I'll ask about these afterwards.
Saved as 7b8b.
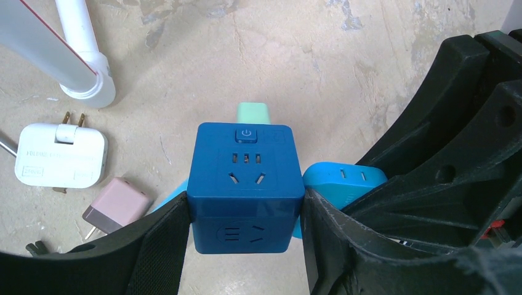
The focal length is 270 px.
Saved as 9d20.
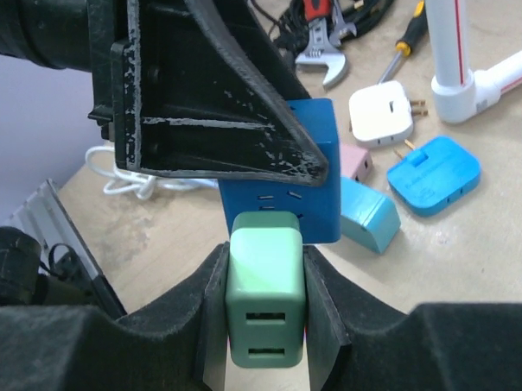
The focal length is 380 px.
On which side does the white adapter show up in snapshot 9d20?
right
